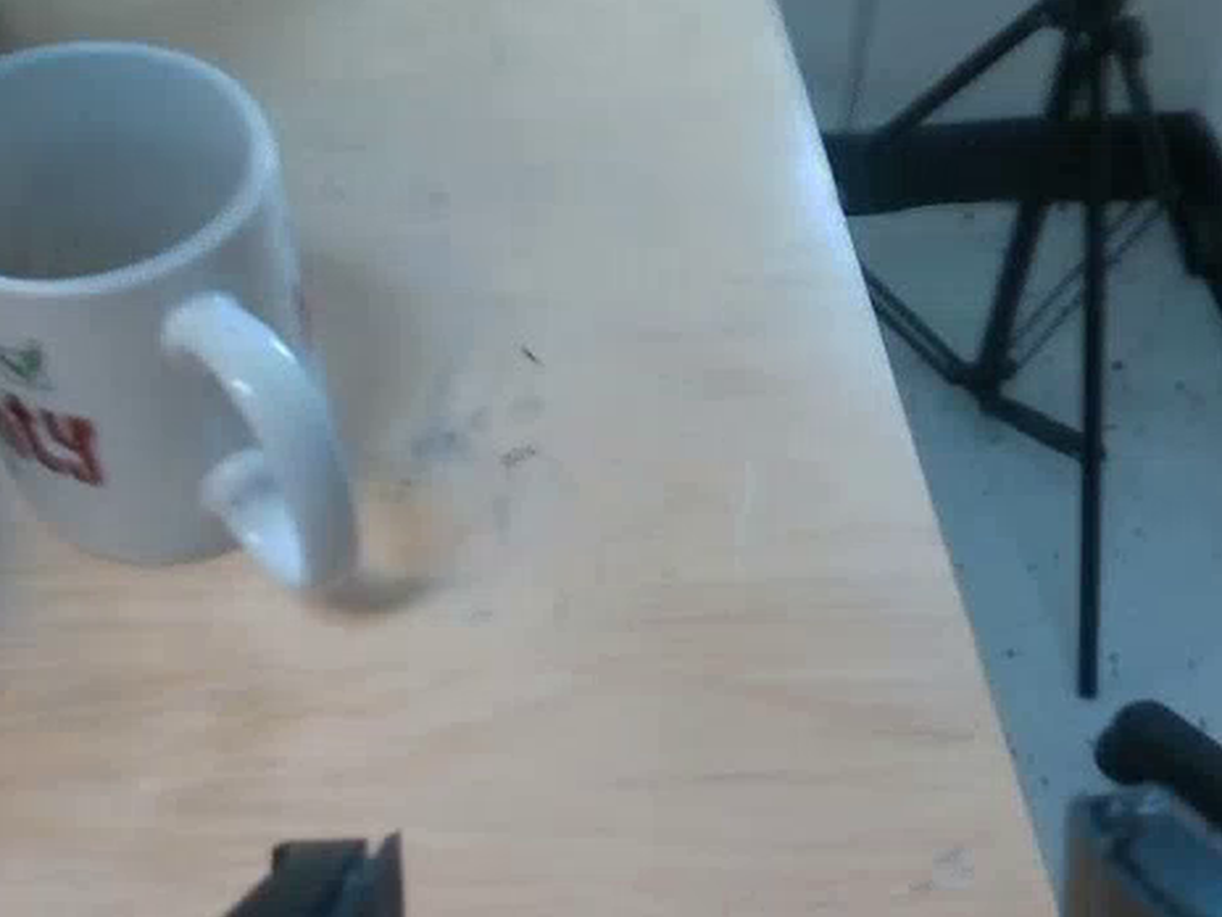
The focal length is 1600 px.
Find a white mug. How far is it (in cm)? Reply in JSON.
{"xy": [85, 283], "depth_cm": 33.3}
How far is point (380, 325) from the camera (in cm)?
46.1
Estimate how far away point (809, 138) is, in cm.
52.2
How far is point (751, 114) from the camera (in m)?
0.527
